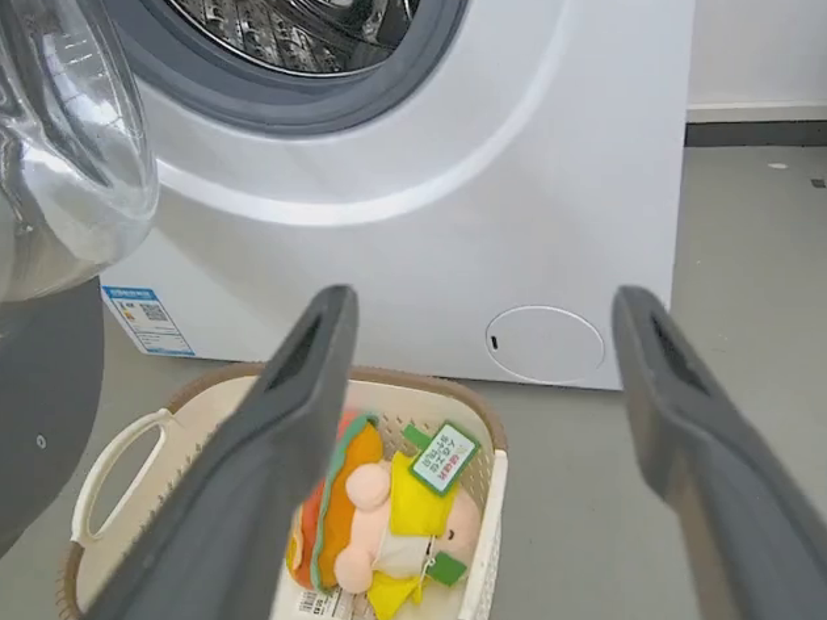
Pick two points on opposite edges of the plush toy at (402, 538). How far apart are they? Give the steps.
Actual size ≈ 11.3 cm
Opposite edges: (345, 488), (452, 583)
Apparent size = √((452 - 345)² + (583 - 488)²) = 143 px
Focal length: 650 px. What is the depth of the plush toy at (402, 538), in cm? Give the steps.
Depth = focal length · actual size / apparent size = 650 · 11.3 / 143 = 51.4 cm
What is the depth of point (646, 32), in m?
0.406
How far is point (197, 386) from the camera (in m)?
0.562
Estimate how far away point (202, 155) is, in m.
0.575
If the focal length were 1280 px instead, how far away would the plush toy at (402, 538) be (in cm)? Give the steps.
Depth = focal length · actual size / apparent size = 1280 · 11.3 / 143 = 101.1 cm
